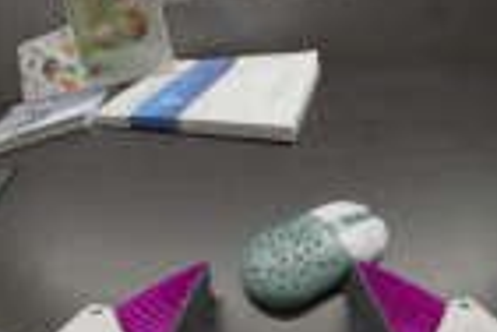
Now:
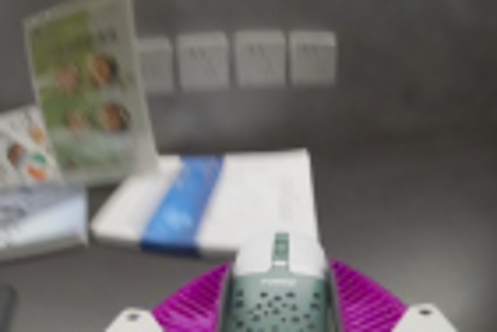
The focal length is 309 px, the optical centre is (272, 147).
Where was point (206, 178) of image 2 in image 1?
[212, 72]
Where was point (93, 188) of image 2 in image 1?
[112, 88]
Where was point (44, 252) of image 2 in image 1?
[53, 137]
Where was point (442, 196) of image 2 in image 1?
[462, 108]
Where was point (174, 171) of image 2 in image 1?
[186, 68]
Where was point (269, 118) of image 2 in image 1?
[286, 23]
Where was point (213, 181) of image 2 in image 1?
[218, 74]
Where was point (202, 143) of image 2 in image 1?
[221, 48]
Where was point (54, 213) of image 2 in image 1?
[72, 108]
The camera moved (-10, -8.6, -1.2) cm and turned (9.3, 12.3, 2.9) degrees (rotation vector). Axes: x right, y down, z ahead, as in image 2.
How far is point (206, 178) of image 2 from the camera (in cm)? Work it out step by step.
In image 1: (212, 72)
Lens distortion: small
With the camera's turn undone = (212, 72) rotated by (-9.3, -12.3, -2.9) degrees = (139, 125)
Parallax in x = 139 - 206 = -67 px
Pixels from centre = 139 - 272 = -133 px
Depth = (focal length * move right - pixels from centre * move ahead) / parallax = (309 * (-10) - (-133) * (-1.2)) / (-67) = (-3090 - 159.6) / (-67) = -3249.6 / (-67) = 48.5 cm
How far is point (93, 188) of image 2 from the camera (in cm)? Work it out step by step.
In image 1: (112, 88)
Lens distortion: too large to triangulate
Depth by eye: about 48.3 cm
